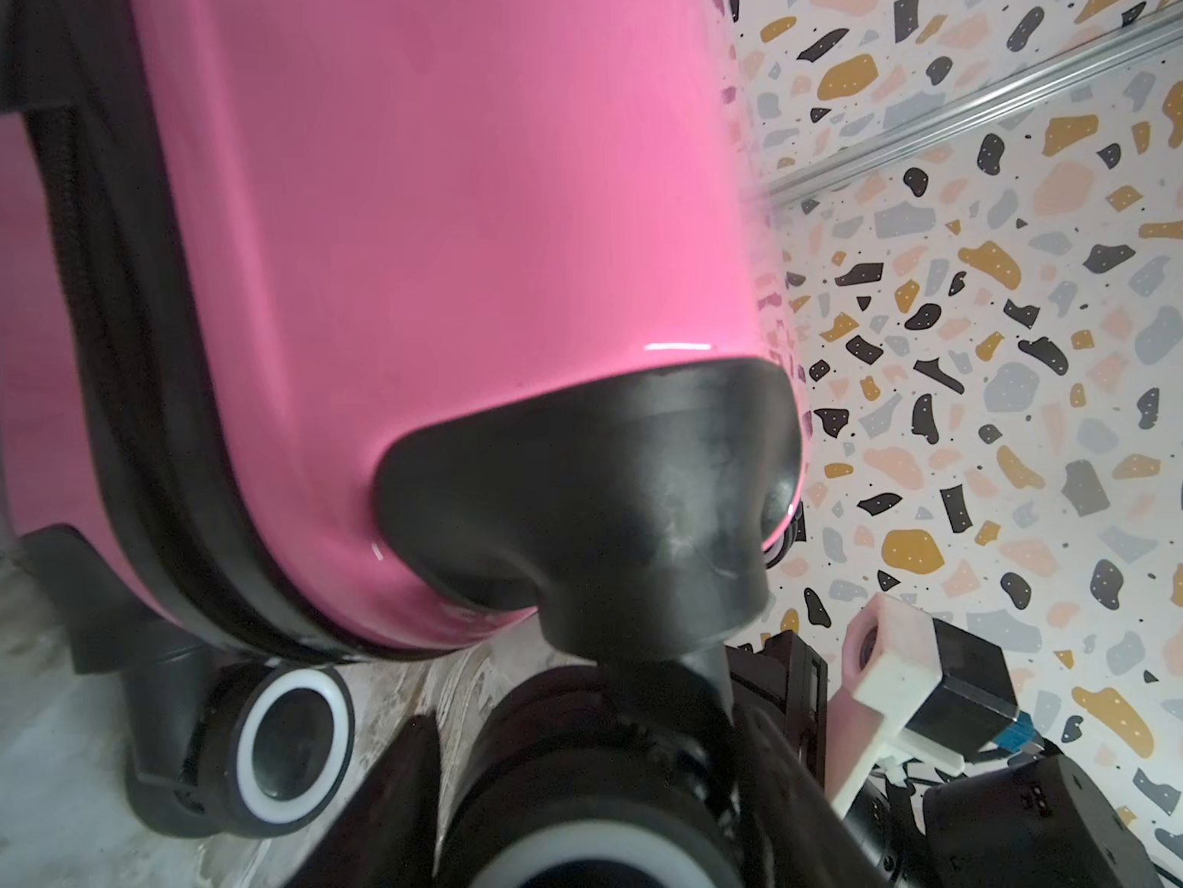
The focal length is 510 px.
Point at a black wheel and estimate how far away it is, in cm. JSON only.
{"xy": [165, 807], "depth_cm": 16.4}
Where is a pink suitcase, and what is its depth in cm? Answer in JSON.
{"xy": [403, 383], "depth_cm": 6.8}
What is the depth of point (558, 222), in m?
0.062
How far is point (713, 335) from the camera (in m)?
0.065
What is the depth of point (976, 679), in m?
0.170
